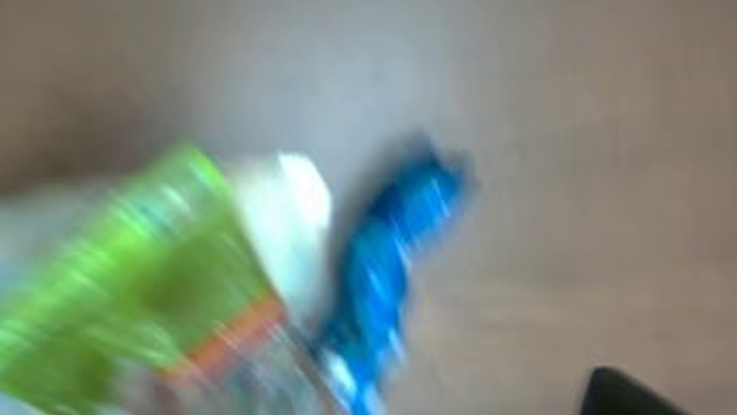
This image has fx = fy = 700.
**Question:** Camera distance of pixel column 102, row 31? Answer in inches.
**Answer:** 14.5 in

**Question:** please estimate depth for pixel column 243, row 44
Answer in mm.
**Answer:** 387 mm

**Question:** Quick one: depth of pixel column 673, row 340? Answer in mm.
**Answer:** 457 mm

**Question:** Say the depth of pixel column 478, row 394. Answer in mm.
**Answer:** 431 mm

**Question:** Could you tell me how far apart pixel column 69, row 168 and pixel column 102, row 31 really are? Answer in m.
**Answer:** 0.079 m

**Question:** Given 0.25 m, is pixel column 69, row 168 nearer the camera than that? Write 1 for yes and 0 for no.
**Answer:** 0

